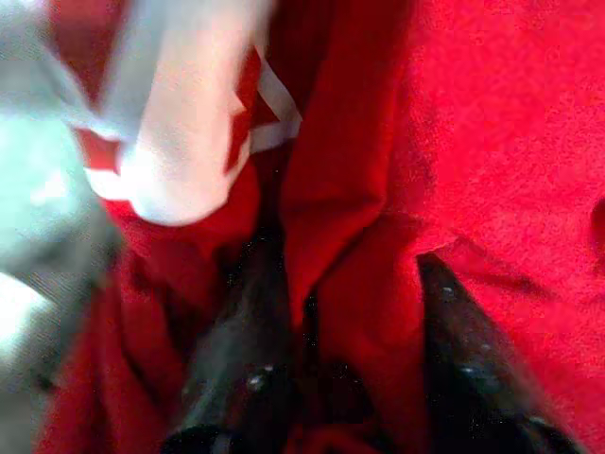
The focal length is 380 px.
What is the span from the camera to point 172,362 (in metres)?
0.079

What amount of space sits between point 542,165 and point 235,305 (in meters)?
0.062

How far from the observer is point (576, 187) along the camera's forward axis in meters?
0.073

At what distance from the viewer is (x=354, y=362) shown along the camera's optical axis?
2.53 inches

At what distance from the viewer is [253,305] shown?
0.062 m

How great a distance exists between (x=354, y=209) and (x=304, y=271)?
0.047ft

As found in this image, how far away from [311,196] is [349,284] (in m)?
0.017

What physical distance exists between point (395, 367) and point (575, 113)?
0.188 ft

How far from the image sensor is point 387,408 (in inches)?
2.54

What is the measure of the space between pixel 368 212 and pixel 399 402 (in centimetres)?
3.3

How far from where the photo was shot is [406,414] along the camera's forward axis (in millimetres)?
64

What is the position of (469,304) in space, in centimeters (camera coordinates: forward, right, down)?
(6.4, 2.8, 1.4)

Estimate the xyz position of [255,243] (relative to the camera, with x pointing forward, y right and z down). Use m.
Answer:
(0.074, -0.009, 0.004)

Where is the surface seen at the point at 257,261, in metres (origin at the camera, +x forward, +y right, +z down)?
(0.069, -0.008, 0.007)

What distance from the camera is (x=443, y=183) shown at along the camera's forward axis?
0.219 feet

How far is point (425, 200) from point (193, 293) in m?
0.047

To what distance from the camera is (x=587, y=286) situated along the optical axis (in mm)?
81

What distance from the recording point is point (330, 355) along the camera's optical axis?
6.6cm
